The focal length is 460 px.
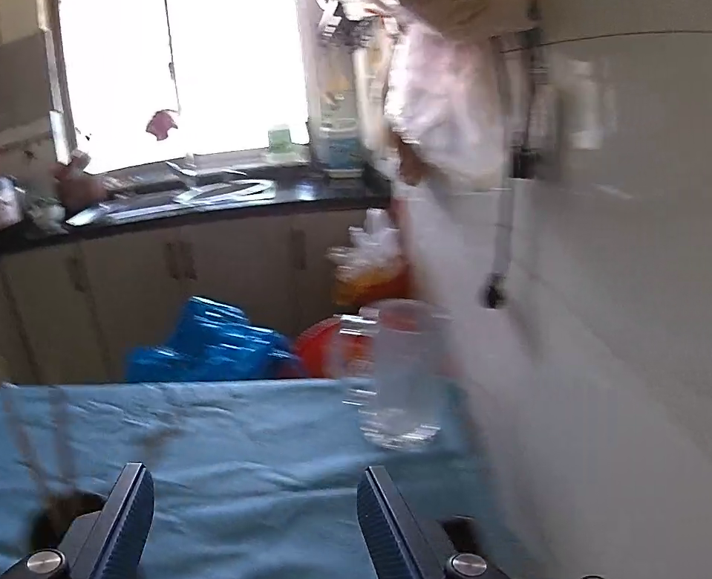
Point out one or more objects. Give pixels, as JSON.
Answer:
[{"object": "cup", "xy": [62, 515]}]

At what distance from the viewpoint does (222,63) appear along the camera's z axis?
1.789m

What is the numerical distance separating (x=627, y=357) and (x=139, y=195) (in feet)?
6.264

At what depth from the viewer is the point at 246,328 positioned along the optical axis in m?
0.902

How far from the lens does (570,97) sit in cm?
44.4

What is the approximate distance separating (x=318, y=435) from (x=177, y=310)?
113.8 centimetres

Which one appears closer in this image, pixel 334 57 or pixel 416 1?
pixel 416 1

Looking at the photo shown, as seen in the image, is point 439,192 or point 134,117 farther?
point 134,117

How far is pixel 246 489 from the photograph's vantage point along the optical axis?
1.407ft

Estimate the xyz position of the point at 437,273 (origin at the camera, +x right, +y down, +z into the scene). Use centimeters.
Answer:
(18.9, -4.0, 104.3)

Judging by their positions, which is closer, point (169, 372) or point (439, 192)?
point (169, 372)

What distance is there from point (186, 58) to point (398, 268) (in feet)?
4.484

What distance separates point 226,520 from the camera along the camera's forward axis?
0.388m

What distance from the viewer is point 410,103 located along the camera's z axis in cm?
62.3

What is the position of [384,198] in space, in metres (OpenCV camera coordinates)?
(0.098, -0.293, 1.464)

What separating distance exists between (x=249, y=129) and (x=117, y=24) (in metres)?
0.830

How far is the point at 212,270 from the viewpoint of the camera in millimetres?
1462

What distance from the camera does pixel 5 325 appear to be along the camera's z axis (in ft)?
4.366
